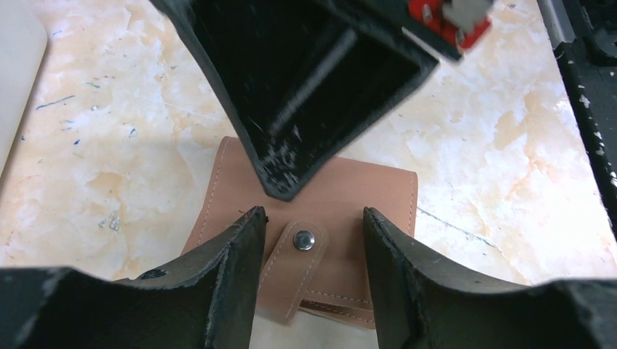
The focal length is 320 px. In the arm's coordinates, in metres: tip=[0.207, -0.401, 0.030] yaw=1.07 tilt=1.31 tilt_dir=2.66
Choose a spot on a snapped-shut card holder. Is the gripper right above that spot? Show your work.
Snapped-shut card holder: at (313, 280)
Going straight down, the gripper lands at: (314, 217)
Offset right in the image ≈ 0.000 m
Offset up in the image ≈ -0.029 m
Image right, in the arm's axes = (cos(yaw), sin(yaw)) = (cos(1.07), sin(1.07)) = (0.480, 0.877)
Image up, in the arm's axes = (-sin(yaw), cos(yaw)) = (-0.877, 0.480)
Move = offset right · image right + offset up · image up = 0.000 · (0.480, 0.877) + (-0.029) · (-0.877, 0.480) = (0.025, -0.014) m
Goal = tip + move = (0.207, -0.401) + (0.025, -0.014) = (0.232, -0.415) m
Distance to move = √(0.025² + (-0.014)²) = 0.029 m
Lined up (within 0.02 m)? 0.029 ≥ 0.02, so no
